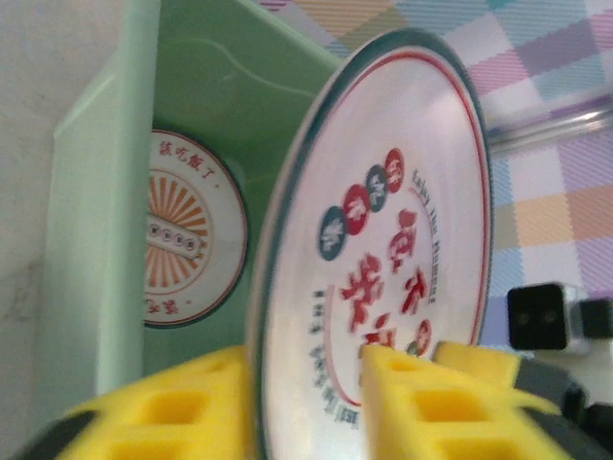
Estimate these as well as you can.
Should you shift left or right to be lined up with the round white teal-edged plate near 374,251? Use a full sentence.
With respect to the fingers, the round white teal-edged plate near 374,251 is located on the right.

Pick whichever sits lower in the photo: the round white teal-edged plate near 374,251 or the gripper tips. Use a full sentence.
In the photo, the gripper tips appear lower than the round white teal-edged plate near 374,251.

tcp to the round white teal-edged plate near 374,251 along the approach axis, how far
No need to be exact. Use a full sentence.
The gripper's remaining advance to be level with the round white teal-edged plate near 374,251 is 2 in.

